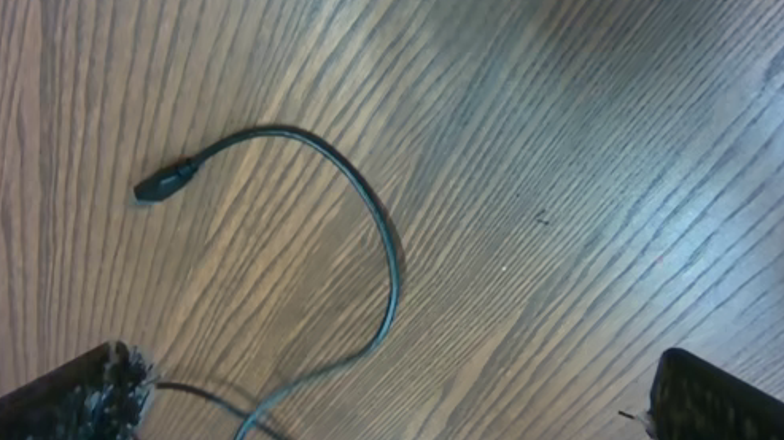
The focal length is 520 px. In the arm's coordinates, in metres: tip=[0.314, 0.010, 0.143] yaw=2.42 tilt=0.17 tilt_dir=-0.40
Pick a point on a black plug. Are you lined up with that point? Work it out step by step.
Black plug: at (174, 177)
Spot straight below the gripper: (461, 103)
Offset right in the picture ≈ -0.152 m
Offset up in the picture ≈ -0.050 m
Picture right, in the arm's axes = (cos(yaw), sin(yaw)) = (cos(2.42), sin(2.42)) = (-0.751, 0.661)
Picture up, in the arm's axes = (-sin(yaw), cos(yaw)) = (-0.661, -0.751)
Move = offset right × picture right + offset up × picture up = -0.152 × (-0.751, 0.661) + (-0.050) × (-0.661, -0.751) = (0.147, -0.063) m
Target = tip + move = (0.314, 0.010) + (0.147, -0.063) = (0.461, -0.053) m
Length of the move = √(0.147² + (-0.063)²) = 0.160 m
Lined up (within 0.02 m)? 0.160 ≥ 0.02, so no
